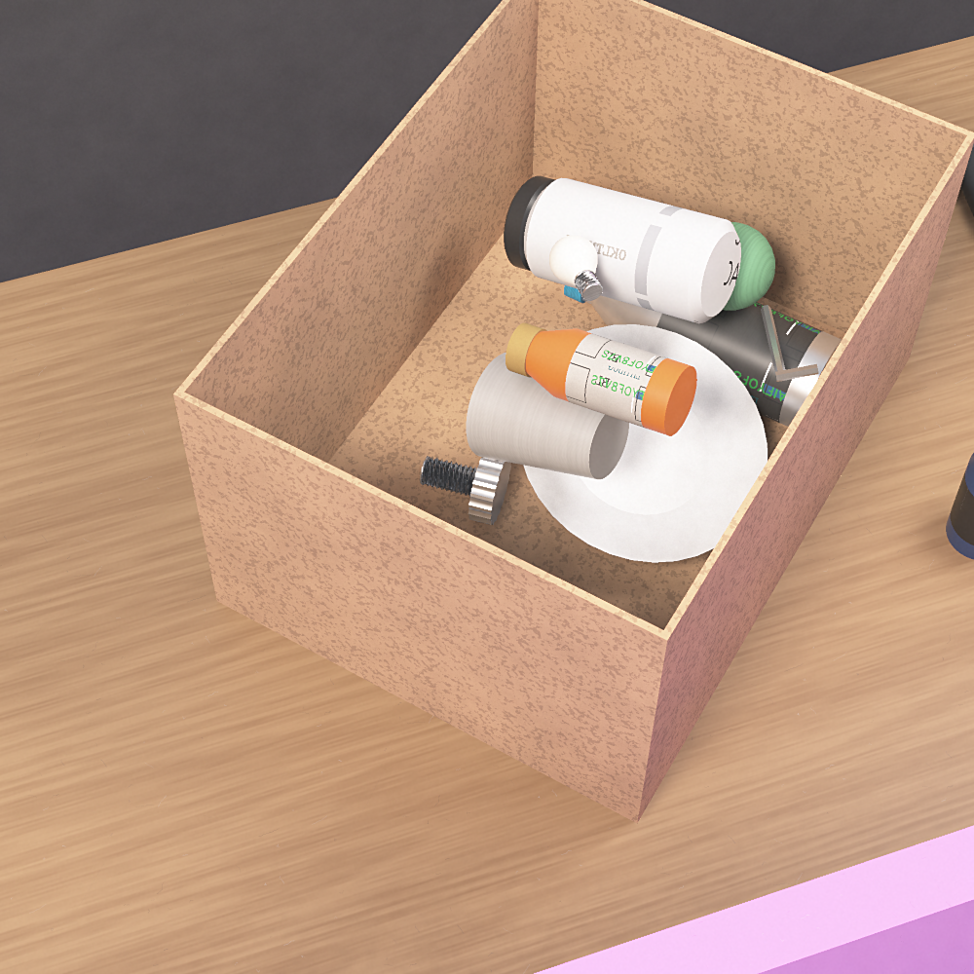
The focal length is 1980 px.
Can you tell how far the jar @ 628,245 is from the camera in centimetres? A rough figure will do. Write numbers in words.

one hundred twenty-two centimetres

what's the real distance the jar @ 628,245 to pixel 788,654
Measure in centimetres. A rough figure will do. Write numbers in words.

twenty-seven centimetres

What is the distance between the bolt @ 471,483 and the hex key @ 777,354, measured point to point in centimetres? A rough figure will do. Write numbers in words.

twenty-one centimetres

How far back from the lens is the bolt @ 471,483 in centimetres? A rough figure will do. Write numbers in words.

one hundred twenty-seven centimetres

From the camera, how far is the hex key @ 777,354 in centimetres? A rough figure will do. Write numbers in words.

one hundred twenty-six centimetres

